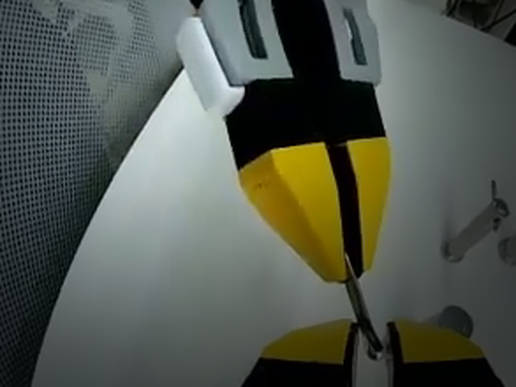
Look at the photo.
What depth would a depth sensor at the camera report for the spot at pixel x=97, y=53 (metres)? Roughly 0.25 meters from the viewpoint.
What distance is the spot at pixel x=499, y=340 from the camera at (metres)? 0.20 meters from the camera.
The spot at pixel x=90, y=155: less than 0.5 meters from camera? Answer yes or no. yes
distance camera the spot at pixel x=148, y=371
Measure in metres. Close to 0.18 meters.
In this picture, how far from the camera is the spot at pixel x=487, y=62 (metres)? About 0.39 meters from the camera.
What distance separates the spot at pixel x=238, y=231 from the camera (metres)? 0.23 meters or so.
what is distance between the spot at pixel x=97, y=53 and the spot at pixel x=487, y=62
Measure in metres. I get 0.44 meters.
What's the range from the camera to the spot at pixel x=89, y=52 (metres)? It's roughly 0.24 meters from the lens.
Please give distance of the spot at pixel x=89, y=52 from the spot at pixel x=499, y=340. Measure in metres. About 0.35 meters, straight-line.
